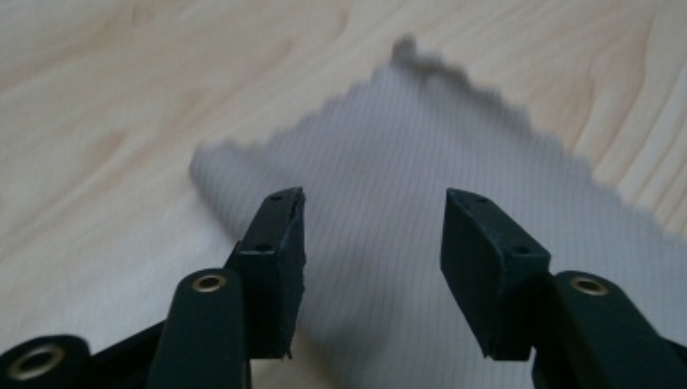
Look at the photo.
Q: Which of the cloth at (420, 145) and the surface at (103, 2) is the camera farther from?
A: The surface at (103, 2)
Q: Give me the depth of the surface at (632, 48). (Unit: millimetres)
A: 188 mm
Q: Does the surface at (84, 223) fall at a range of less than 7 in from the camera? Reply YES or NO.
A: YES
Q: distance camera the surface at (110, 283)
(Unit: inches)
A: 5 in
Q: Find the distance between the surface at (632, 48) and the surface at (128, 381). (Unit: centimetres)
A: 24 cm
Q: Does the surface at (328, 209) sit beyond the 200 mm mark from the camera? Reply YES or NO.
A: NO
